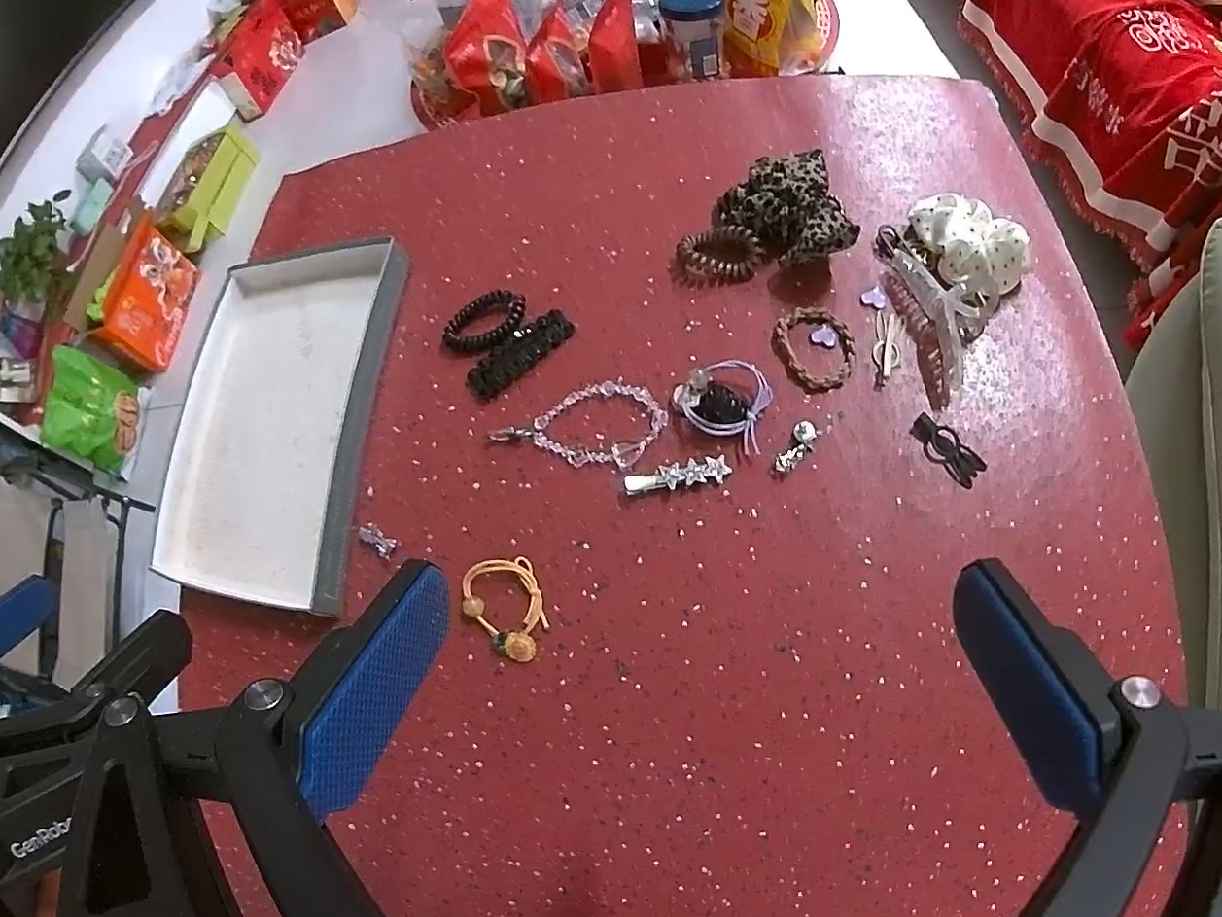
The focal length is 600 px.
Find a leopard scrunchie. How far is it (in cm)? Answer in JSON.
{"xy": [788, 209], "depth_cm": 39.8}
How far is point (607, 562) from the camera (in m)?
0.339
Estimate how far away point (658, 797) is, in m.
0.278
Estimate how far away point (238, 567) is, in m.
0.345
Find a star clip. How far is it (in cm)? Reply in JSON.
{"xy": [679, 477], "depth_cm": 34.8}
